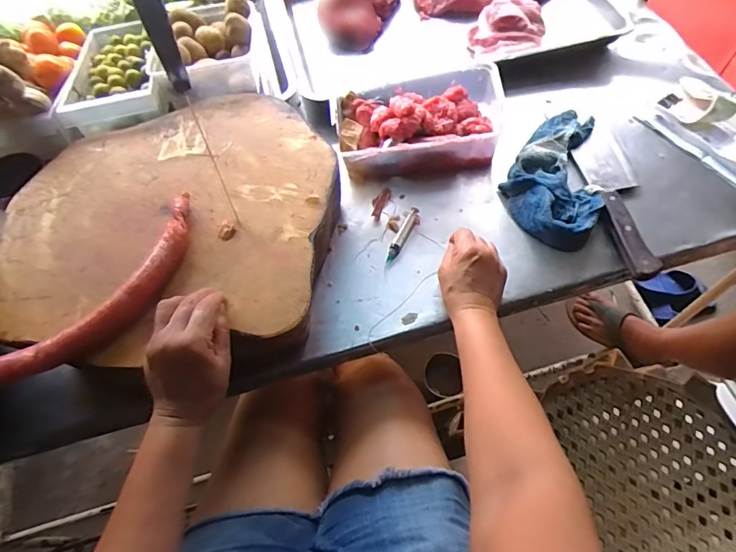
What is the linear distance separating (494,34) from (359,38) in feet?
0.81

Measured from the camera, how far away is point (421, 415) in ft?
1.96

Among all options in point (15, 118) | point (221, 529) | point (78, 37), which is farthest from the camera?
point (78, 37)

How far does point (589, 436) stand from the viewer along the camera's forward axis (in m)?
0.74

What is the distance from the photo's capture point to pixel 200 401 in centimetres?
46.1

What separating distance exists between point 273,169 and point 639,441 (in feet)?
2.35

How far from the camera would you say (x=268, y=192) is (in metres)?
0.59

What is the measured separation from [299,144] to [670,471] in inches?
29.70

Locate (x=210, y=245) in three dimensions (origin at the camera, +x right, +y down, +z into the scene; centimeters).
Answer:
(-18.3, -3.6, 55.2)

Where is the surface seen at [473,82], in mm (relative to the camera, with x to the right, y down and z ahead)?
(165, -301, 710)

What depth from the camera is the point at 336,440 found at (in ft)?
2.08

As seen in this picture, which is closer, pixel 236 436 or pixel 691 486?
pixel 236 436

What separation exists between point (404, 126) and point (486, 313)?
297mm

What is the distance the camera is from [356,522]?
50.2 cm

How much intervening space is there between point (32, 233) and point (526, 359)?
120.5 centimetres

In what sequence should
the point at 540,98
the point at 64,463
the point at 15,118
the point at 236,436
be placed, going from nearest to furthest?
the point at 236,436
the point at 15,118
the point at 540,98
the point at 64,463

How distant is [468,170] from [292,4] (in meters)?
0.53

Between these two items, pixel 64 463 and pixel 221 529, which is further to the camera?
pixel 64 463

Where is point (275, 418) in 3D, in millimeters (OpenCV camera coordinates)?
(-118, 184, 602)

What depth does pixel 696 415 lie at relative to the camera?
0.74 metres

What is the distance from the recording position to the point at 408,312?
1.956 ft

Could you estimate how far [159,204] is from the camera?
602 millimetres

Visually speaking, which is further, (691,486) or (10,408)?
(691,486)
